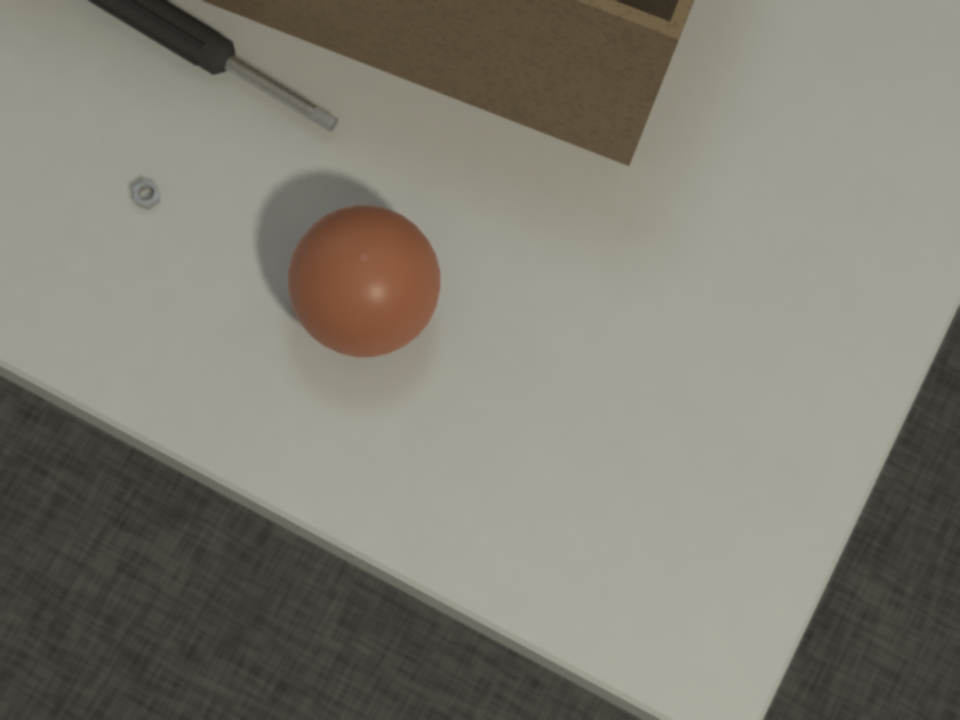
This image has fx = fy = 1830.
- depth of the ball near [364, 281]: 25.7 inches.
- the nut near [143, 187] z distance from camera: 28.0 inches.
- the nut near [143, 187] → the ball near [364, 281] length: 4.5 inches.
